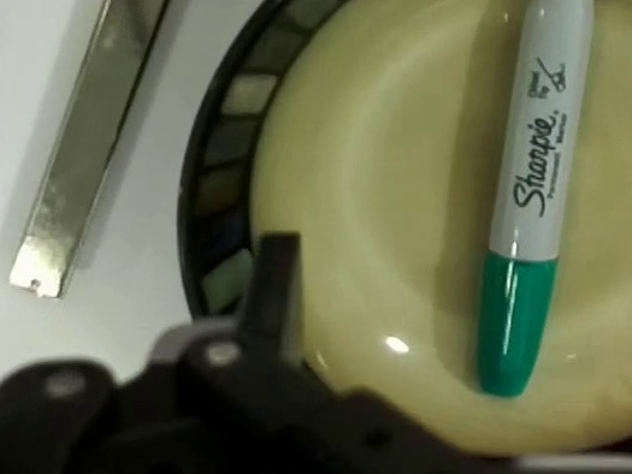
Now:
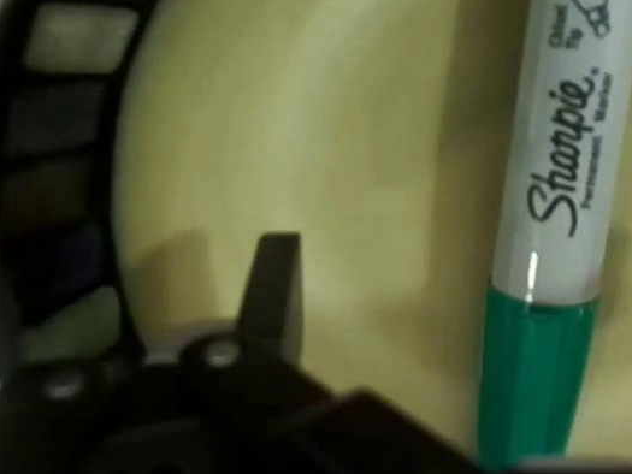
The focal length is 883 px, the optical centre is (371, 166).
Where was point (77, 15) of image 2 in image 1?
[250, 80]
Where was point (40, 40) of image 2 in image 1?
[230, 95]
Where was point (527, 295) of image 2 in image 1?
[512, 255]
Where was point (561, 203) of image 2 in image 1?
[535, 195]
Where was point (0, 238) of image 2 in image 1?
[199, 213]
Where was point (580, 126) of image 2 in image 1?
[547, 146]
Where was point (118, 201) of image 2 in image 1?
[255, 191]
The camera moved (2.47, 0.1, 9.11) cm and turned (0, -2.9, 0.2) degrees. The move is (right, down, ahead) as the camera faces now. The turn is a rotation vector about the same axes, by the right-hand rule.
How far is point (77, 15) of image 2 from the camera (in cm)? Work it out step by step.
Match in image 1: (250, 80)
Lens distortion: small
With the camera's turn undone = (250, 80) rotated by (0, 2.9, -0.2) degrees = (295, 81)
Disparity in x = 295 - 77 = 218 px
Pixels from centre = 295 - 371 = -76 px
Depth = (focal length × move right - pixels from centre × move ahead) / disparity = (883 × 2.47 - (-76) × 9.11) / 218 = (2181.01 - (-692.36)) / 218 = 2873.37 / 218 = 13.2 cm
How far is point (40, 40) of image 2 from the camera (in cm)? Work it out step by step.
Match in image 1: (230, 95)
Lens distortion: small
With the camera's turn undone = (230, 95) rotated by (0, 2.9, -0.2) degrees = (275, 96)
Disparity in x = 275 - 40 = 235 px
Pixels from centre = 275 - 371 = -96 px
Depth = (focal length × move right - pixels from centre × move ahead) / disparity = (883 × 2.47 - (-96) × 9.11) / 235 = (2181.01 - (-874.56)) / 235 = 3055.57 / 235 = 13.0 cm
